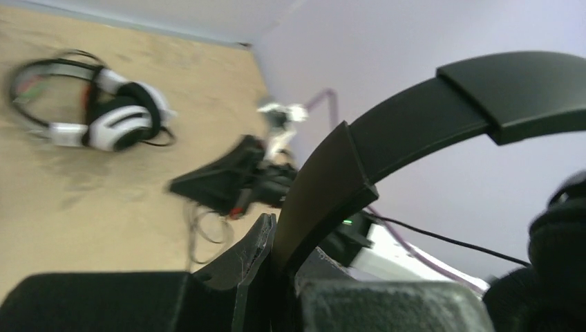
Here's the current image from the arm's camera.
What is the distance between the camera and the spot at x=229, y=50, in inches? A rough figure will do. 33 in
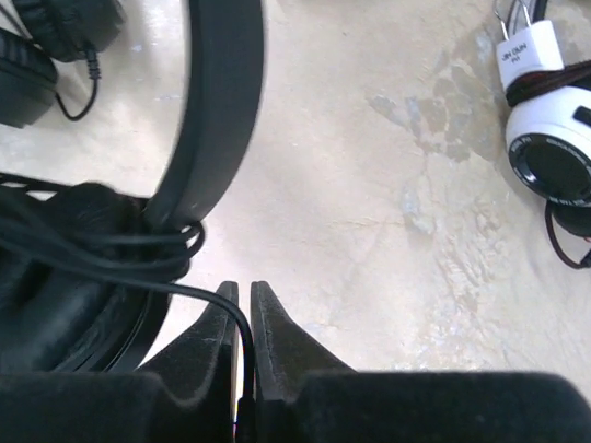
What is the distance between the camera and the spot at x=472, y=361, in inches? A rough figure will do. 17 in
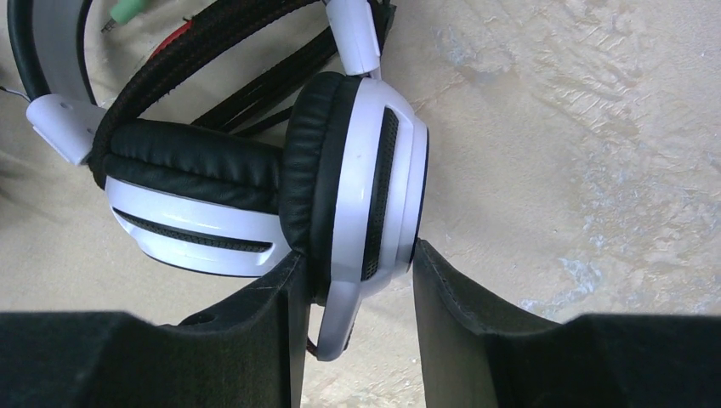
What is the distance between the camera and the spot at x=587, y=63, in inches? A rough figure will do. 8 in
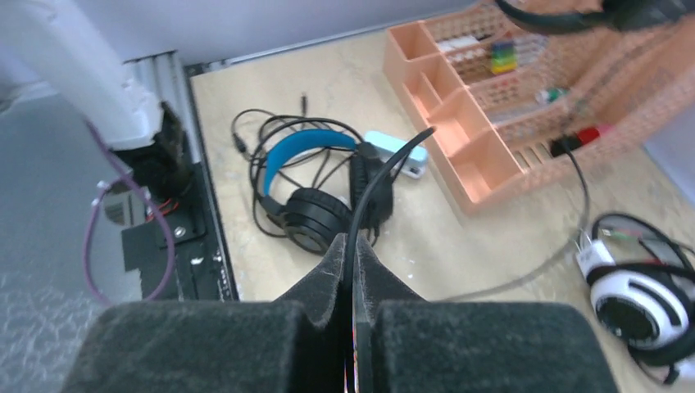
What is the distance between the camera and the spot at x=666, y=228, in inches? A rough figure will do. 21 in
